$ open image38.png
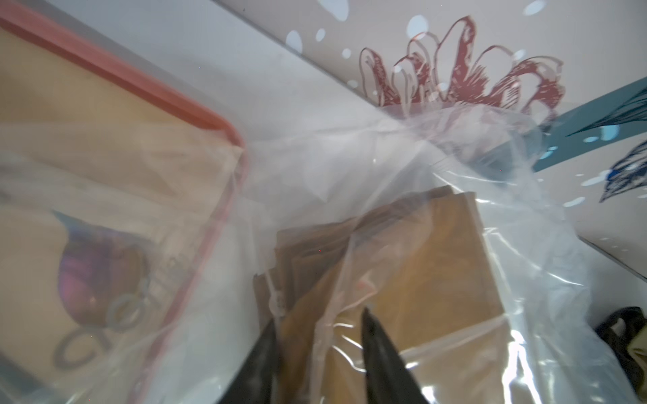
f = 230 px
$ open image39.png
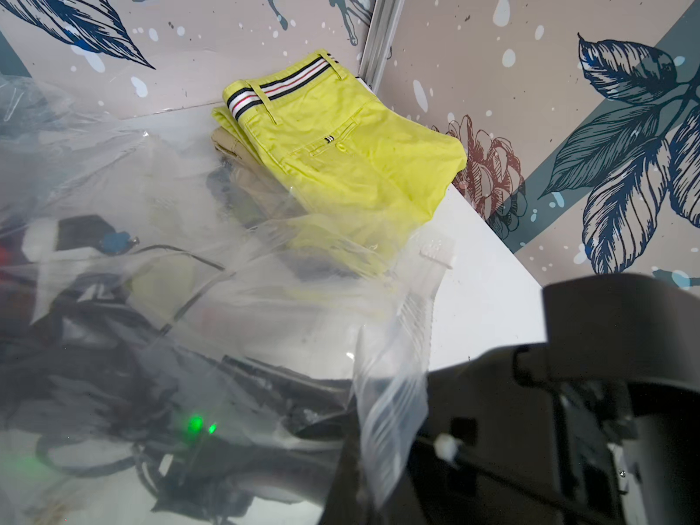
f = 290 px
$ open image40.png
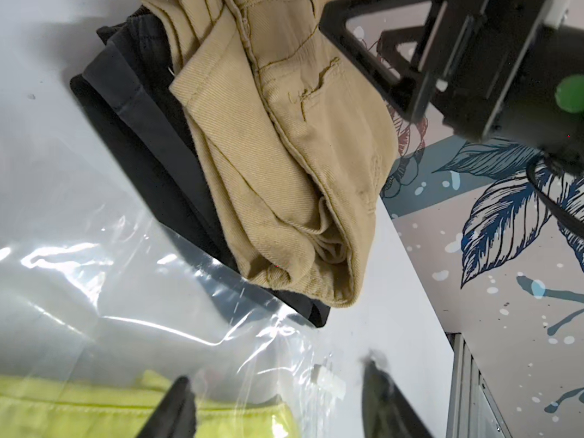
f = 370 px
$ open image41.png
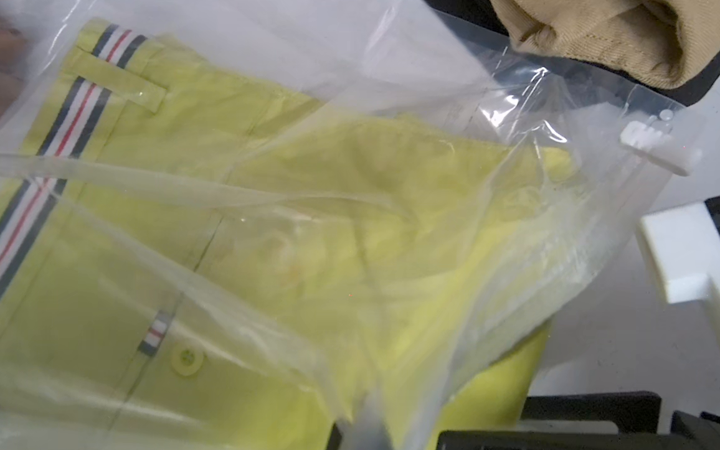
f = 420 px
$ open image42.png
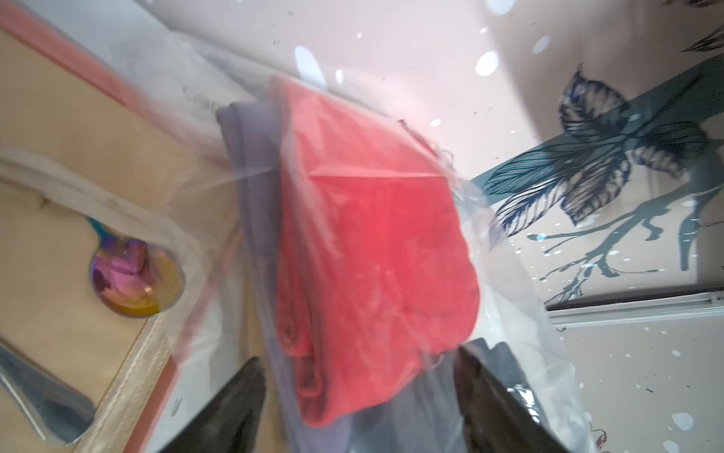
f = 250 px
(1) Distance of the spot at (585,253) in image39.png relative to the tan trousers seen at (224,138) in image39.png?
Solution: My estimate is 59.0 centimeters.
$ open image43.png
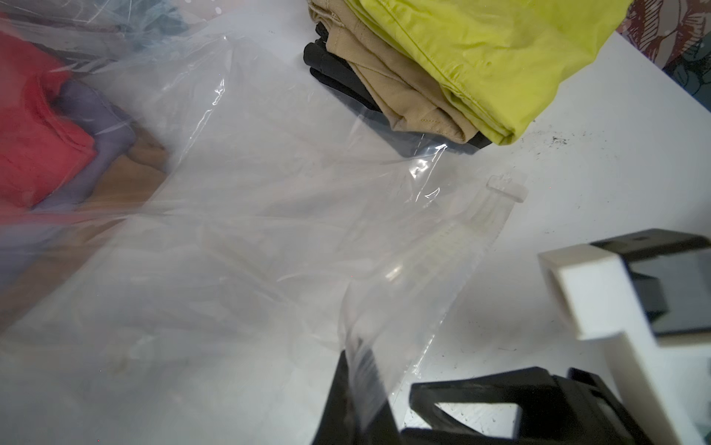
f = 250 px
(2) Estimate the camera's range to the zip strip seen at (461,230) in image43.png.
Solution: Maybe 28.0 centimeters.
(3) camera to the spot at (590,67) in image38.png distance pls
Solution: Depth: 20.2 centimeters.
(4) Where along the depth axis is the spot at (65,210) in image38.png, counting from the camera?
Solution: It's roughly 12.9 centimeters from the lens.
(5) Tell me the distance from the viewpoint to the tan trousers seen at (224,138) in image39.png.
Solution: Somewhere near 37.5 centimeters.
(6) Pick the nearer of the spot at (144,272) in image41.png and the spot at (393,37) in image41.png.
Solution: Should be the spot at (144,272) in image41.png.
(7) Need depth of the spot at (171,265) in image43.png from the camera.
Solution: I'd say 28.1 centimeters.
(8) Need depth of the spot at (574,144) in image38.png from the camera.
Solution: It's 27.9 centimeters away.
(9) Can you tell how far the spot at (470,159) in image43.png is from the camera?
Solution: About 30.5 centimeters from the camera.
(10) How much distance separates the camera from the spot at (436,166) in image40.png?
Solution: Maybe 56.4 centimeters.
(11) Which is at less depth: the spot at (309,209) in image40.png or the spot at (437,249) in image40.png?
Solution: That's the spot at (309,209) in image40.png.
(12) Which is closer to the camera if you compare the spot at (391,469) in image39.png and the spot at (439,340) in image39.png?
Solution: The spot at (391,469) in image39.png is the nearer one.
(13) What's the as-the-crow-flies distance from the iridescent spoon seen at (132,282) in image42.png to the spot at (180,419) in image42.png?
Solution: About 8.7 centimeters apart.
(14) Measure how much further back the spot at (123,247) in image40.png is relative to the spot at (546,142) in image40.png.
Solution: Roughly 3.9 centimeters.
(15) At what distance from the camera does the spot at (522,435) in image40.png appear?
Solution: Approximately 68.7 centimeters.
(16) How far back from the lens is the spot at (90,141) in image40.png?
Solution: Roughly 21.6 centimeters from the viewpoint.
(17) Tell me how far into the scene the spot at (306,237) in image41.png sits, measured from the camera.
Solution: 20.3 centimeters from the camera.
